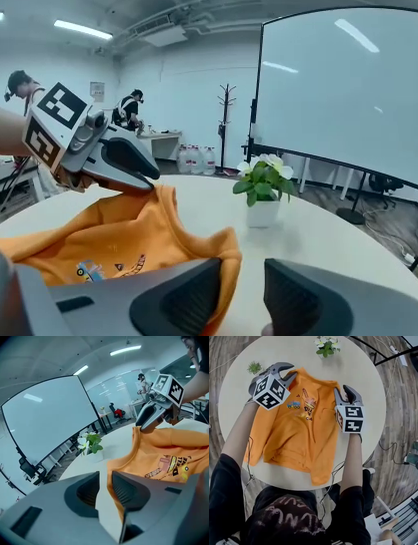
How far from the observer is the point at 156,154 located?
406.5cm

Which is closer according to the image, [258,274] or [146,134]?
[258,274]

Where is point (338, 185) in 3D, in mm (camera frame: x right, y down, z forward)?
(2491, 296, 2241)

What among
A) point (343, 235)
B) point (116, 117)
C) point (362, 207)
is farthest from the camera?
point (116, 117)

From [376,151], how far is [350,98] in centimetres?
28.7

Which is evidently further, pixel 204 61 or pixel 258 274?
pixel 204 61

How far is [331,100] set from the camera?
58.3 centimetres

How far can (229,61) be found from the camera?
277.8 cm

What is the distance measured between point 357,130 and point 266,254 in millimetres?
743

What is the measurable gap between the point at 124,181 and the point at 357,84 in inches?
36.92

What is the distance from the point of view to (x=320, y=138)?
66.0 cm

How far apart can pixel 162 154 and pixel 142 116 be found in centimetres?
122.1

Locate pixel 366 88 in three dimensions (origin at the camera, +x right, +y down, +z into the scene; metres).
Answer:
(0.692, -0.405, 0.429)

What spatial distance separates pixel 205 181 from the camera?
0.561 meters

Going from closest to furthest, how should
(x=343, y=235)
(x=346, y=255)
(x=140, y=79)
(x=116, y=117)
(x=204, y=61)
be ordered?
1. (x=346, y=255)
2. (x=343, y=235)
3. (x=116, y=117)
4. (x=204, y=61)
5. (x=140, y=79)

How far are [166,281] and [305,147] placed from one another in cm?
89.2

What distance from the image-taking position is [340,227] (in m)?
0.256

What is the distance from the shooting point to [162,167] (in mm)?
3594

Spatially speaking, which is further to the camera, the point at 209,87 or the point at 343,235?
the point at 209,87

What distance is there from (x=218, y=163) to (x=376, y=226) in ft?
9.734

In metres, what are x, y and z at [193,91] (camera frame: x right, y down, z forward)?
(-0.379, -1.663, 3.241)

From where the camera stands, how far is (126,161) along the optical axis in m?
0.243

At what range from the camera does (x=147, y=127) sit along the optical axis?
3.787 meters
